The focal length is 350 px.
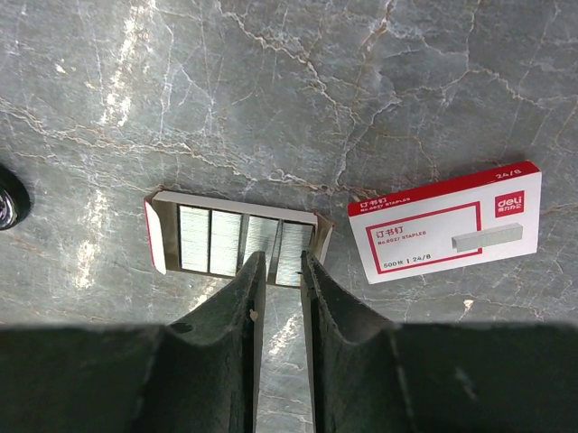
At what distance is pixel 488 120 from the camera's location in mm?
123

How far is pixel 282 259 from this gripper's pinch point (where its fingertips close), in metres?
0.01

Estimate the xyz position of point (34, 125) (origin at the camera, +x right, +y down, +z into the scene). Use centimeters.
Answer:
(-9.9, -3.6, 13.7)

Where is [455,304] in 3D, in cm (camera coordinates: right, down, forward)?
(8.5, 4.4, 17.7)

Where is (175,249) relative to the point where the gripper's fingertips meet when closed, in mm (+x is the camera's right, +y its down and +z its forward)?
(-48, -4, 10)

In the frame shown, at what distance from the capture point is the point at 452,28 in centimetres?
10.7

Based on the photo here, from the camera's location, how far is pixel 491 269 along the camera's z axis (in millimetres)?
161

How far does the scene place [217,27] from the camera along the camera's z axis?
0.11m

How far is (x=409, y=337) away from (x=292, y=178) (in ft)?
0.37

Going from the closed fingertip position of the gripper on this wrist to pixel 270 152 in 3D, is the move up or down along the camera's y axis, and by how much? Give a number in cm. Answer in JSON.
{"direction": "up", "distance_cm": 4.3}

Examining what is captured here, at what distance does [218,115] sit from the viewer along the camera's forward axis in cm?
12.9

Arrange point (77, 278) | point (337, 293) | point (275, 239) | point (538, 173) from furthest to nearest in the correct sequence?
point (77, 278) → point (275, 239) → point (538, 173) → point (337, 293)

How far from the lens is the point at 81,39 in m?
0.12

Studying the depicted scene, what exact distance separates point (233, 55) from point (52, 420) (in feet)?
0.37

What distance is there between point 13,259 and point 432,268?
0.677 ft

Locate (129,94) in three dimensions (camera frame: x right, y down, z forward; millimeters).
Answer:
(-57, -44, 127)

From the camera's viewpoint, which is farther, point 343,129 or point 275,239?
point 275,239

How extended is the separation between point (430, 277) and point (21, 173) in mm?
189

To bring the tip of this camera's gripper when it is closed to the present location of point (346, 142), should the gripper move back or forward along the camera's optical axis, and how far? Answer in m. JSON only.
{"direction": "back", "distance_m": 0.018}

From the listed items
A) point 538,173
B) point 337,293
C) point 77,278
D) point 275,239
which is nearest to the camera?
point 337,293

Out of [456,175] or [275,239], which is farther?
[275,239]

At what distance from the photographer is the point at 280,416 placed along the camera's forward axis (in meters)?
0.26

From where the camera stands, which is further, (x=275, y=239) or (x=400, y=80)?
(x=275, y=239)

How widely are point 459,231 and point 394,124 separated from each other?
0.163ft

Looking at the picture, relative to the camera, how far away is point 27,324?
0.21 meters

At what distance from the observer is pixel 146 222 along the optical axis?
161mm

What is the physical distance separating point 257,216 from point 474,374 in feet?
0.40
